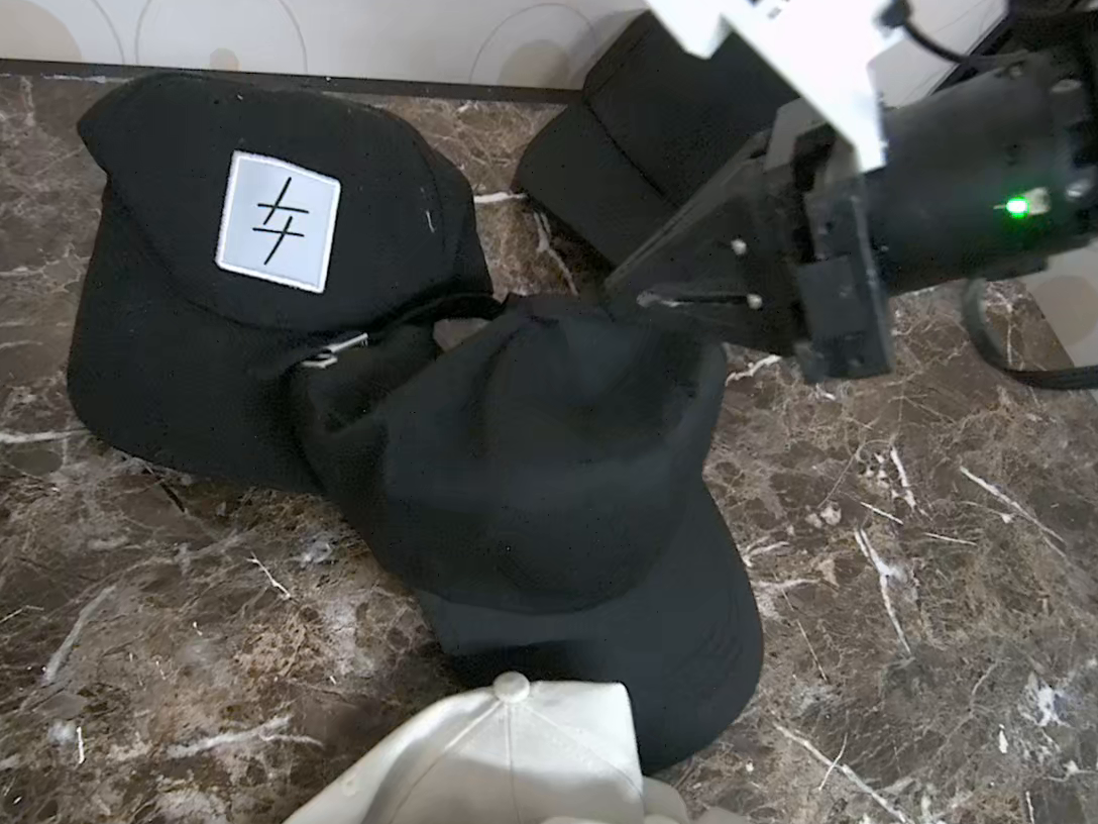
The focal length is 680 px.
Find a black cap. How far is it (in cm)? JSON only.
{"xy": [290, 220], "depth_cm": 31.1}
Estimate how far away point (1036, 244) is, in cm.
20.6
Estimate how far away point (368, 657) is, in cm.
30.4
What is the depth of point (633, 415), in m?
0.271
